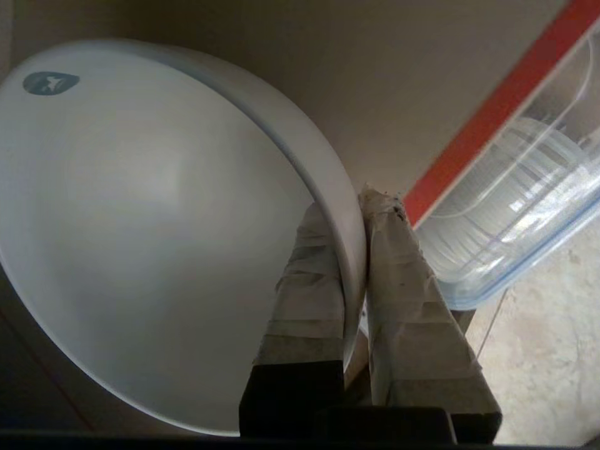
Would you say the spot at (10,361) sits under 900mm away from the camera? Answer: Yep
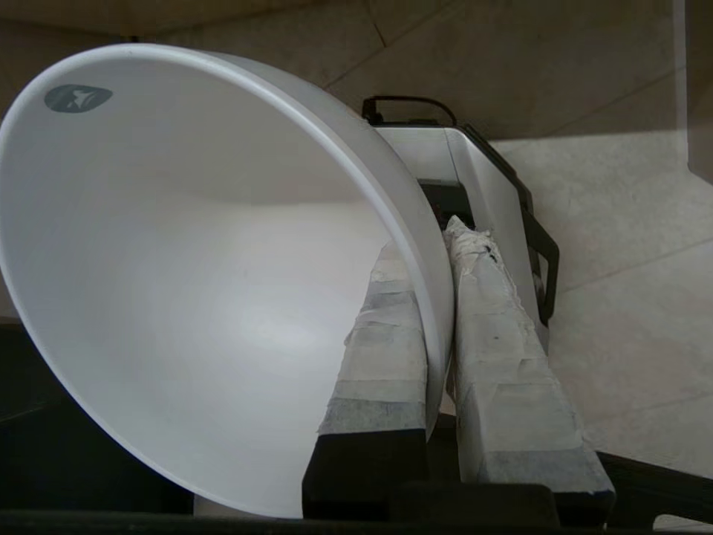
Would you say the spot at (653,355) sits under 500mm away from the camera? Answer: Nope
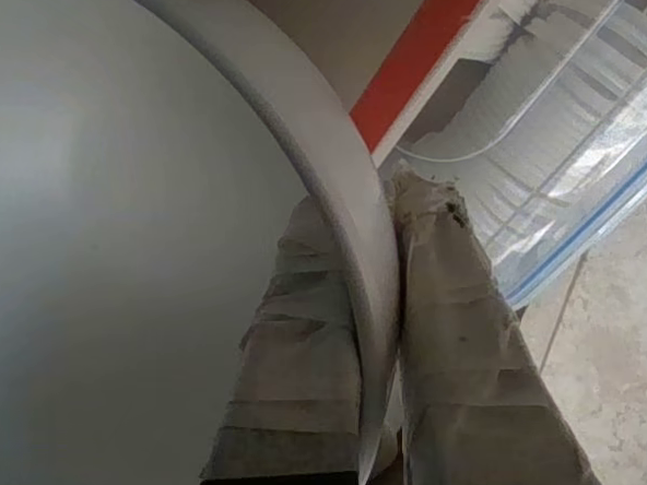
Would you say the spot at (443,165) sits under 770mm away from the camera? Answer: Yep
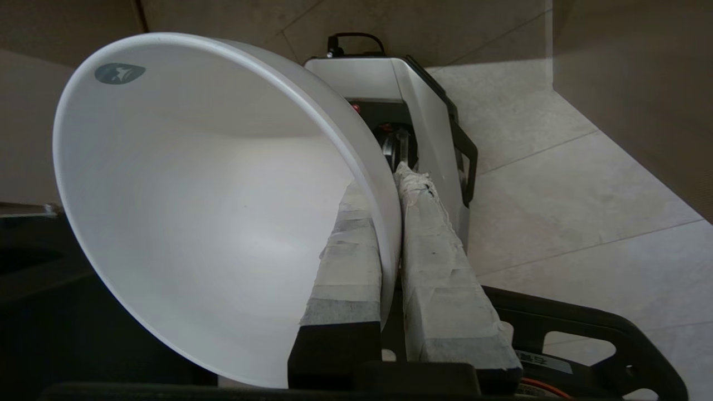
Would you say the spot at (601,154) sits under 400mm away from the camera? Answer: Nope
